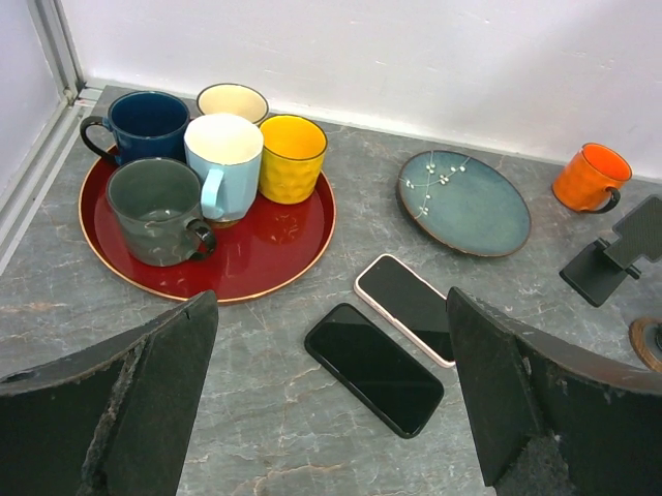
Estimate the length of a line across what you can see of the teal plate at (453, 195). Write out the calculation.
Real size: about 20.8 cm
Edges: (400, 172), (528, 236)
Size in pixels = sqrt((528 - 400)^2 + (236 - 172)^2) = 143 px
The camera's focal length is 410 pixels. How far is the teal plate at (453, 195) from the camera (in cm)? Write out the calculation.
Distance = focal length * real size / size in pixels = 410 * 20.8 / 143 = 59.6 cm
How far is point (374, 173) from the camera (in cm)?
63.3
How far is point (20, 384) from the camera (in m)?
0.068
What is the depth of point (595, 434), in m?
0.064
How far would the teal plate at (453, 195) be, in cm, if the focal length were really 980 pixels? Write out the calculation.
Distance = focal length * real size / size in pixels = 980 * 20.8 / 143 = 142.5 cm
